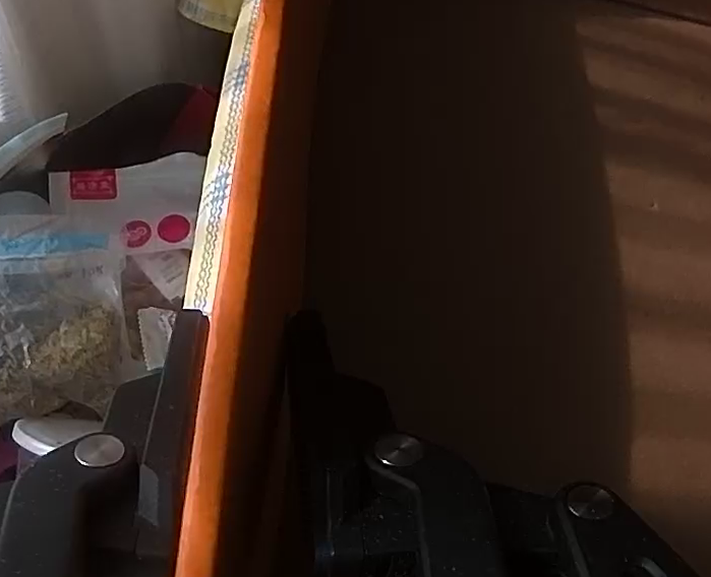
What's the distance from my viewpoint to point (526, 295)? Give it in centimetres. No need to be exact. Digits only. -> 16
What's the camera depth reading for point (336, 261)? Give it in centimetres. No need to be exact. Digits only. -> 16
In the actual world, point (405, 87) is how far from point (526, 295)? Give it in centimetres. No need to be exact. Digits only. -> 7
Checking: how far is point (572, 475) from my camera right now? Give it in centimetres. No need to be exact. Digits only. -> 15
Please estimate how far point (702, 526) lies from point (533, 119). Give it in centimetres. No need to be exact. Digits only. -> 13
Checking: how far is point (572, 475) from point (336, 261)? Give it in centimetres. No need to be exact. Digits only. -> 8
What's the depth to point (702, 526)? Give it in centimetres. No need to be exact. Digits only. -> 15
